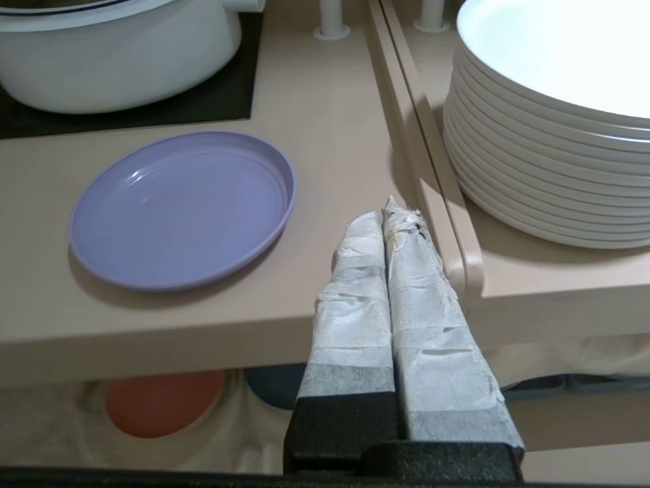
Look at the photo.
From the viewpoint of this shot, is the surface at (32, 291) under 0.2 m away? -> no
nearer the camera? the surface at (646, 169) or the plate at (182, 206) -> surface at (646, 169)
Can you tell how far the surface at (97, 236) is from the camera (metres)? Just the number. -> 0.384
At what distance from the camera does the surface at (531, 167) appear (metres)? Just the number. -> 0.301
